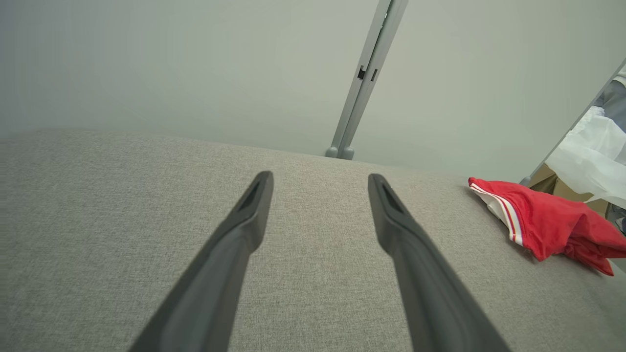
direct distance the point at (557,240)–the point at (210,157) (cm): 50
measured depth of the point at (210,157) (cm): 34
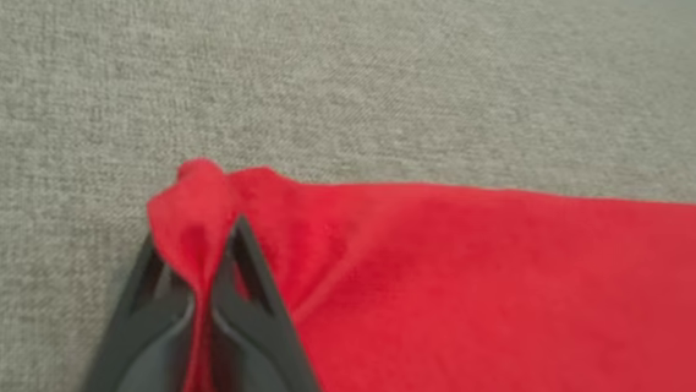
direct distance the point at (667,346)–the point at (76,3) (cm): 15
measured depth of the point at (667,346) (cm): 14
